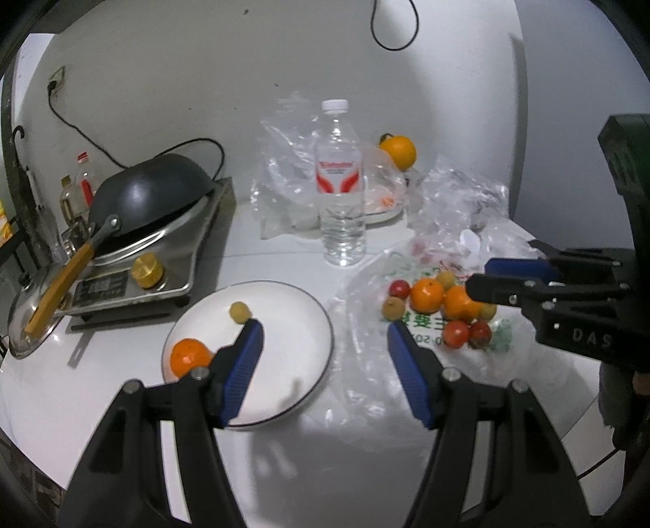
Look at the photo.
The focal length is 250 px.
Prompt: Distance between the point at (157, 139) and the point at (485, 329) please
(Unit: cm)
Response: That's roughly 77.4 centimeters.

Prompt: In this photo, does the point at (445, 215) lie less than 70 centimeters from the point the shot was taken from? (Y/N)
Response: Y

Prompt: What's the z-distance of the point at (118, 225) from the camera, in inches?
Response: Estimated at 11.8 inches.

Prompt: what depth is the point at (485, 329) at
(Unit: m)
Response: It's about 0.209 meters away.

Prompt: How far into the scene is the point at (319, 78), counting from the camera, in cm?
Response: That's 49.5 centimeters.

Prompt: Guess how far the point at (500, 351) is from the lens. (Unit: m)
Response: Approximately 0.205 meters.

